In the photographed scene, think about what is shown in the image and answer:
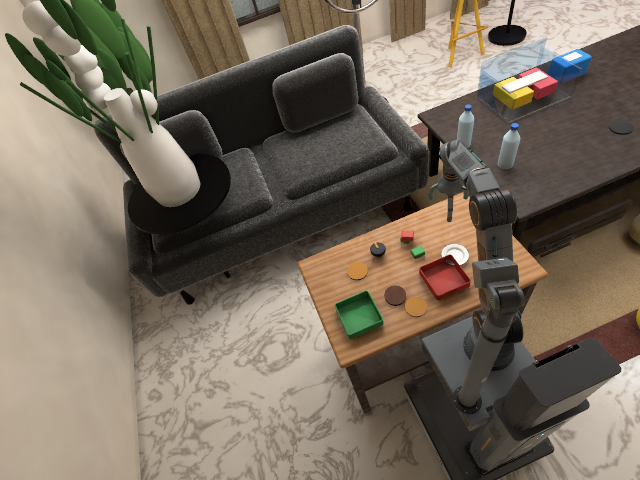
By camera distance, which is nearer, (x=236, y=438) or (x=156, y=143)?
(x=156, y=143)

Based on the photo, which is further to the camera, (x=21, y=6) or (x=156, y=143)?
(x=21, y=6)

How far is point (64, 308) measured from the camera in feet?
6.954

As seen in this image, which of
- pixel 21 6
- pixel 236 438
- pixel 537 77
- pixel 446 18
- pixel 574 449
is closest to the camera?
pixel 574 449

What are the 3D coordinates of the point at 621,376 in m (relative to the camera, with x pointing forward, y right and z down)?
(2.019, 1.550, 0.702)

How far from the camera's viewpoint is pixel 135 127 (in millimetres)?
1966

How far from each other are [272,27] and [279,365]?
3.348m

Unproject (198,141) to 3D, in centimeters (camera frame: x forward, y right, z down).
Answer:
(254.6, -78.8, -63.9)

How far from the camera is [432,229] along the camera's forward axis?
177.2cm

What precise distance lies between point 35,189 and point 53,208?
0.495 ft

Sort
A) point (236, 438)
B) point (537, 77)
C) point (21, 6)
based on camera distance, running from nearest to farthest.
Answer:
point (236, 438) < point (537, 77) < point (21, 6)

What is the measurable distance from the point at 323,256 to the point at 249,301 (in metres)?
1.100

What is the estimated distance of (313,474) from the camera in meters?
2.017

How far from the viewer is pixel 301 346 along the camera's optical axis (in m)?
2.443

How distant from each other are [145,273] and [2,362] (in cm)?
88.3

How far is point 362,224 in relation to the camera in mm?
2925

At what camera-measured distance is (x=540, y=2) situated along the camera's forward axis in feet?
14.073

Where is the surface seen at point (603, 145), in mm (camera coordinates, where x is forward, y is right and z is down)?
(2228, 1608, -536)

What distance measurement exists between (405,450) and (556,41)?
3.971 meters

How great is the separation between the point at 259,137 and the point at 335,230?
88.1 centimetres

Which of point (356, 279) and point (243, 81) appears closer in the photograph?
point (356, 279)

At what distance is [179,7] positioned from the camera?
134.61 inches

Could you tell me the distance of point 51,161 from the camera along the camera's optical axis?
262.2 cm
